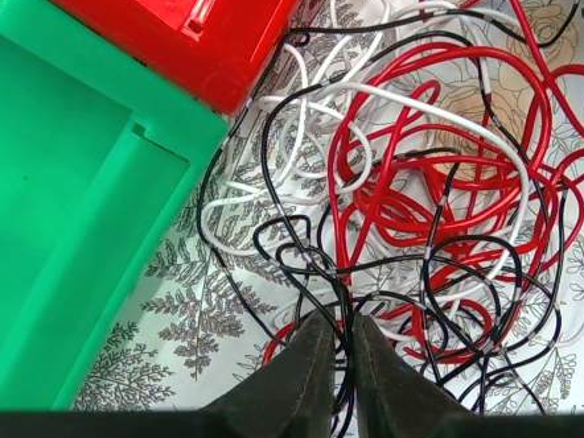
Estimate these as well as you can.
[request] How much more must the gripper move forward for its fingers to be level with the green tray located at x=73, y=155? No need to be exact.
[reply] 2 in
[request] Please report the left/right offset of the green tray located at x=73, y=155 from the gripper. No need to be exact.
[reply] left by 4 in
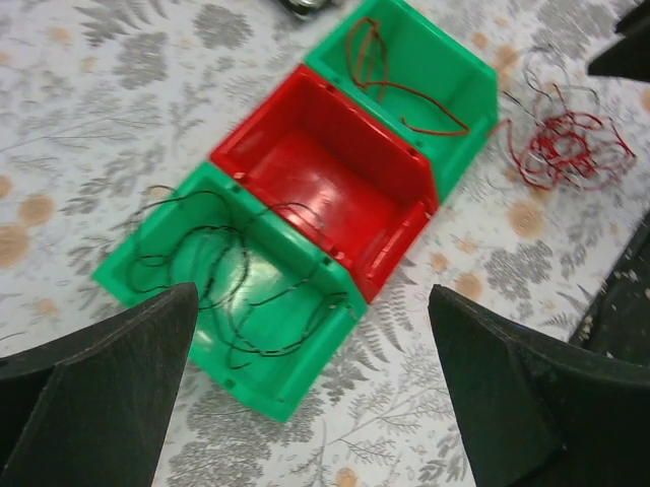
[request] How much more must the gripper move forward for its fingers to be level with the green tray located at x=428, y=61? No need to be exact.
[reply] 12 in
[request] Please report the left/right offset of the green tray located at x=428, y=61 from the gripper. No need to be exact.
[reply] right by 4 in
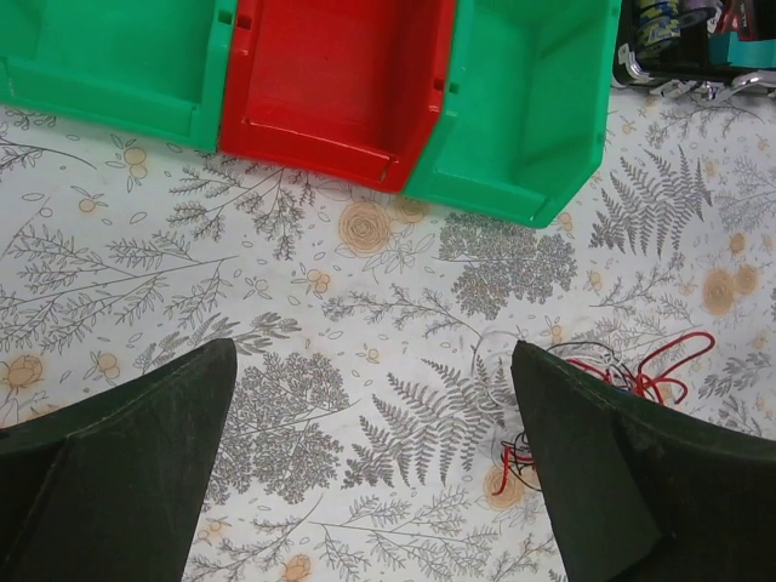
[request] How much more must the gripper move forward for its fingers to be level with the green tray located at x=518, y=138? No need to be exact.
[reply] 10 in
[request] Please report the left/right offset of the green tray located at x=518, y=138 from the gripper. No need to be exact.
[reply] right by 4 in
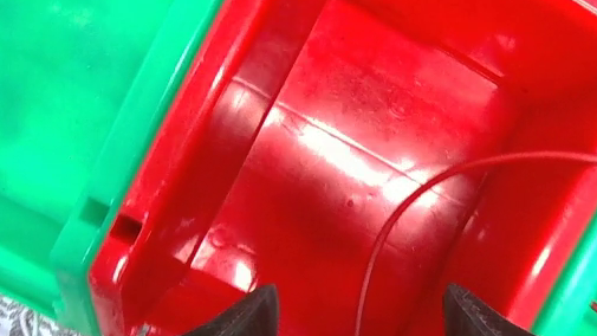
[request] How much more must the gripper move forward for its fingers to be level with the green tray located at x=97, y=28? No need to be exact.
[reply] 4 in
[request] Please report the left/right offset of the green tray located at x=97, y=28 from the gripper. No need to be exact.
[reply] left by 4 in
